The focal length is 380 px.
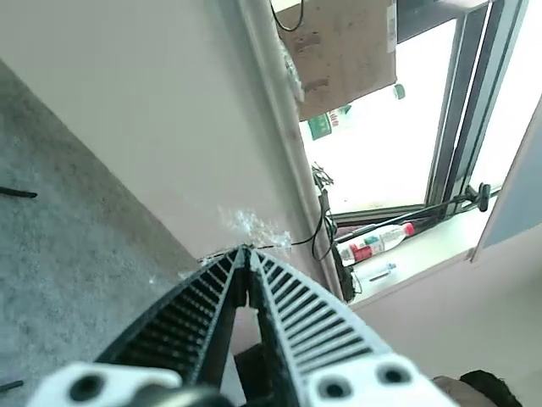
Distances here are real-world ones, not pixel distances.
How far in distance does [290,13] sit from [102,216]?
12.36 inches

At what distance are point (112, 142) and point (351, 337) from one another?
0.47 meters

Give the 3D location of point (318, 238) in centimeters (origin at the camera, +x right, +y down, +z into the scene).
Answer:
(9.5, 7.0, 76.4)

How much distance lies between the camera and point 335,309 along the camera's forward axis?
9.6 centimetres

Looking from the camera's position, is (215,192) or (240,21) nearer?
(240,21)

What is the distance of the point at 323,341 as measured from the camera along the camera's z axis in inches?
3.43

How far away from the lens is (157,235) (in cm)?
60.0

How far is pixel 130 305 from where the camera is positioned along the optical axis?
42.1 centimetres

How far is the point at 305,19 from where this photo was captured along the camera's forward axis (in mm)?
429

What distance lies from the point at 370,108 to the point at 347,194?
25.1 cm

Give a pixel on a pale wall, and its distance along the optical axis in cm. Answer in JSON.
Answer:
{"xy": [127, 103], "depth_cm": 45.3}

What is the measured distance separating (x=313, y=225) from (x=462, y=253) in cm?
48.6

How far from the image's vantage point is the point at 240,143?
1.776ft

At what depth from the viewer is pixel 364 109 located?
0.70 m

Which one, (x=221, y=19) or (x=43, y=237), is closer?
(x=43, y=237)

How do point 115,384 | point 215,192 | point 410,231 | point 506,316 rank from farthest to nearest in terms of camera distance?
1. point 506,316
2. point 410,231
3. point 215,192
4. point 115,384

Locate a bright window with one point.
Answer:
(406, 127)

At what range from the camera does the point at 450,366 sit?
4.484 feet

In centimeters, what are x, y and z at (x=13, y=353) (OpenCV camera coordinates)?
(-16.3, 9.4, 24.1)
